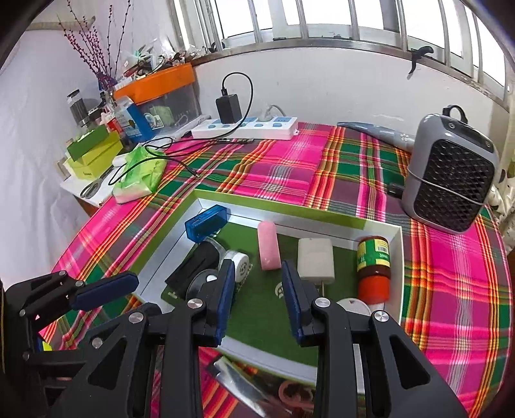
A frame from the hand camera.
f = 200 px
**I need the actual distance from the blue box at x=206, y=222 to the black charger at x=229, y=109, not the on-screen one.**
30.6 cm

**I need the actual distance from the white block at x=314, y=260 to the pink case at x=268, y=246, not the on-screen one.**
4.4 cm

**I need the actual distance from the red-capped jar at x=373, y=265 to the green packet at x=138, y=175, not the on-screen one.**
36.2 cm

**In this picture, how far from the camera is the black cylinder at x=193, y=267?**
17.4 cm

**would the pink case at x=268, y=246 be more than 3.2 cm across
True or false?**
false

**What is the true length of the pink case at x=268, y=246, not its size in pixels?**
4.8 cm

